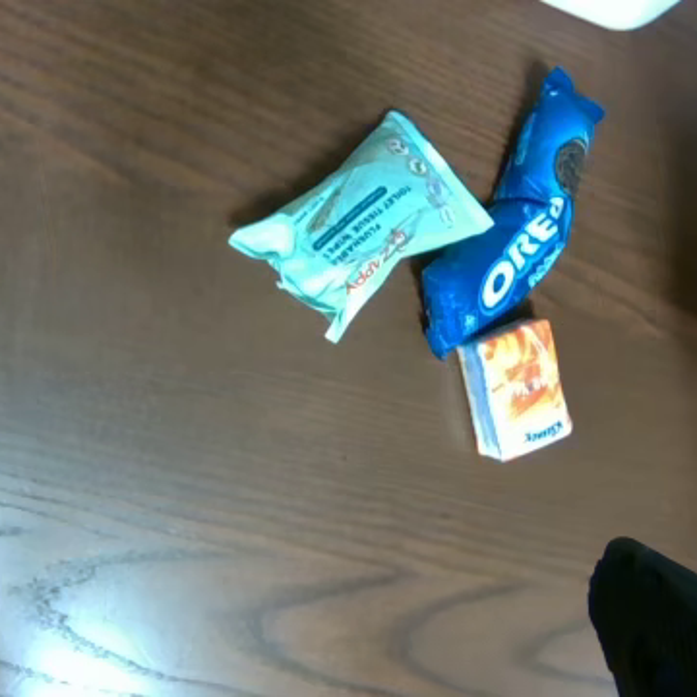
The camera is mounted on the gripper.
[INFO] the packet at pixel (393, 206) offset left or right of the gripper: 5 centimetres right
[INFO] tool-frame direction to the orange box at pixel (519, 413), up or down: down
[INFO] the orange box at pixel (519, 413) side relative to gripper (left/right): right
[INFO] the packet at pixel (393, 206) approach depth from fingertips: 25 centimetres
